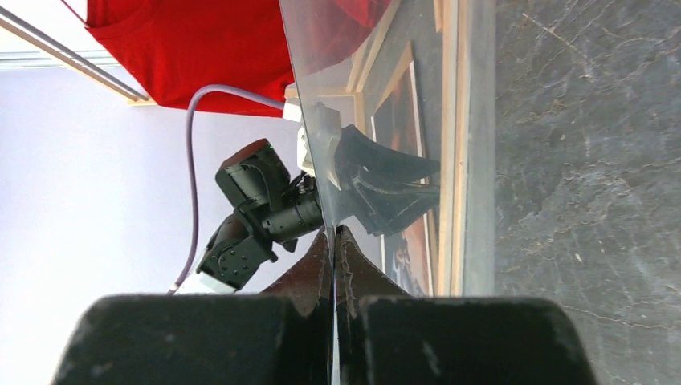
**Between the point at (x=123, y=151) and the point at (x=230, y=79), what's closest to the camera? Use a full sentence.**
Comparing the point at (x=123, y=151) with the point at (x=230, y=79), the nearer to the camera is the point at (x=230, y=79).

**What is the distance between the camera and the point at (x=27, y=34)? Use a full sentence.**
In camera coordinates, the point at (x=27, y=34) has a depth of 0.535 meters.

**Estimate the distance between the camera and the point at (x=327, y=282). Tell me briefly.**
The scene depth at the point at (x=327, y=282) is 0.086 meters.

**Checking: how far is the point at (x=653, y=178) from my camera right now? Use a full sentence.**
The range from the camera to the point at (x=653, y=178) is 0.162 meters.

